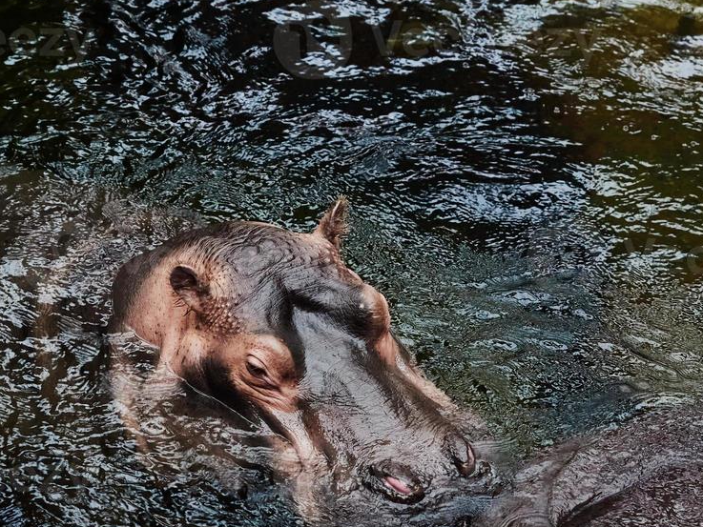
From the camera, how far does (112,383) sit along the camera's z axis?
6.16 m

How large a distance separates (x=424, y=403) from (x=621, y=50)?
4.00 metres

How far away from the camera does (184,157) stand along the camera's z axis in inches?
307

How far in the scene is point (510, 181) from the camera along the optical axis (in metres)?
7.50

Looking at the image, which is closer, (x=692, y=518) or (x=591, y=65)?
(x=692, y=518)

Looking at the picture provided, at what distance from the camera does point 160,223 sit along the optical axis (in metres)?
7.03

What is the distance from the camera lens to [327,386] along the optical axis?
5.27 meters

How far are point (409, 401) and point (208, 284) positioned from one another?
107 cm

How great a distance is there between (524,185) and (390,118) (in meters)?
1.03

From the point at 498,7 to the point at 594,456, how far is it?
4.38 metres

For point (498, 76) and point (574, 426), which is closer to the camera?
point (574, 426)

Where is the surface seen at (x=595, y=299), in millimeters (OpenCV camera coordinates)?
(1216, 181, 6592)

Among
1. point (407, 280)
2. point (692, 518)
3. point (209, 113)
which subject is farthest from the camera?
point (209, 113)

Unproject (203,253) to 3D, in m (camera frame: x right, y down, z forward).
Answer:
(-0.65, -0.04, 5.91)

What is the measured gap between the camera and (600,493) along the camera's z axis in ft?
16.9

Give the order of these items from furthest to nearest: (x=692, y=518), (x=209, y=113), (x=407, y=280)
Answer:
1. (x=209, y=113)
2. (x=407, y=280)
3. (x=692, y=518)

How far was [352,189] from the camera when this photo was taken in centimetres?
750

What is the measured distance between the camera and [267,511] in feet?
17.8

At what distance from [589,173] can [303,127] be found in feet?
5.66

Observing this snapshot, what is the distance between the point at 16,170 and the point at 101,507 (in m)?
2.81

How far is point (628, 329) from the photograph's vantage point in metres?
6.37

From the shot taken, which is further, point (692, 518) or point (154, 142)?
point (154, 142)

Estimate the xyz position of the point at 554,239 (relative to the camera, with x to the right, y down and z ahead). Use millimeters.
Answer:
(1077, -126, 7027)
